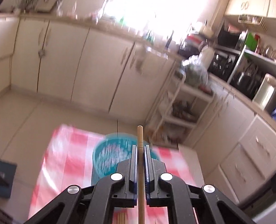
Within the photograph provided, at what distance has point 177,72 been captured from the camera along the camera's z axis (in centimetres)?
102.8

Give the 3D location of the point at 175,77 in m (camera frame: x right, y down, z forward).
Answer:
(0.293, -0.275, 1.046)

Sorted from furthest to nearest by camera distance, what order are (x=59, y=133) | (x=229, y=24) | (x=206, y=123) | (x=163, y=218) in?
(x=229, y=24)
(x=206, y=123)
(x=59, y=133)
(x=163, y=218)

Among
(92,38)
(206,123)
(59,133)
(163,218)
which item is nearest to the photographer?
(163,218)

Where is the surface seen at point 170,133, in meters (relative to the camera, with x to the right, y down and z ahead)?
(0.291, 0.190, 1.221)

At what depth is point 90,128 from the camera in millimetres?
1113

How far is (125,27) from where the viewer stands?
1.380 m

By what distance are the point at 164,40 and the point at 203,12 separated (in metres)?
0.685

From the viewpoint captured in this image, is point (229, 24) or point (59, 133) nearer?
point (59, 133)

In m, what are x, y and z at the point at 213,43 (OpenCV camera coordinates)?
(0.865, -0.789, 1.277)

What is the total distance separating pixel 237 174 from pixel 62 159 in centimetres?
93.8

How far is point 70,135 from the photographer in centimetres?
41.2

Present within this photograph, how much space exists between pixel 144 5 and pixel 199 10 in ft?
2.308

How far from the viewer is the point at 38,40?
2.688 feet

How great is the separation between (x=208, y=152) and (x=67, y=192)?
3.710 feet

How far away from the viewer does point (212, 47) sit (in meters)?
1.141

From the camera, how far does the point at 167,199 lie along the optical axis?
2.50 inches

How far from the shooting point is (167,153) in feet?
1.757

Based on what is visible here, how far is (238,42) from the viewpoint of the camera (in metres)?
1.049

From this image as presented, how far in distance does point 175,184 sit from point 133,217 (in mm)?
301

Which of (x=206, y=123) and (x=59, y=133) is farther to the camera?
(x=206, y=123)

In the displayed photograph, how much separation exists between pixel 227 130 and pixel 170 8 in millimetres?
1500

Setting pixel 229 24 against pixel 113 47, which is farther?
pixel 229 24
